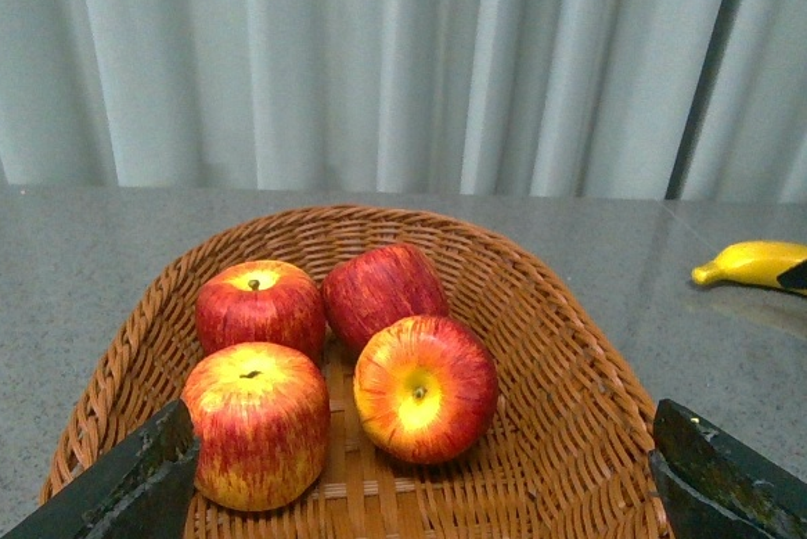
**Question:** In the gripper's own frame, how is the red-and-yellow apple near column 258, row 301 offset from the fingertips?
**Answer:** 0.063 metres left, 0.078 metres down and 0.169 metres forward

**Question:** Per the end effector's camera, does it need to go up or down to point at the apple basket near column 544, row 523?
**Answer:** Down

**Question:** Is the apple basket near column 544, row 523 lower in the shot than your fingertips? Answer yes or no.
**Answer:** Yes

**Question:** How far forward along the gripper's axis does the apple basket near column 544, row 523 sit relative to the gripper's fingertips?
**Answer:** 0.082 metres

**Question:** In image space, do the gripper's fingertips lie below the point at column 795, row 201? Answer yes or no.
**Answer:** Yes

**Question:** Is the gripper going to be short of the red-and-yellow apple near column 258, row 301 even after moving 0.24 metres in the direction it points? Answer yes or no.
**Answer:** No

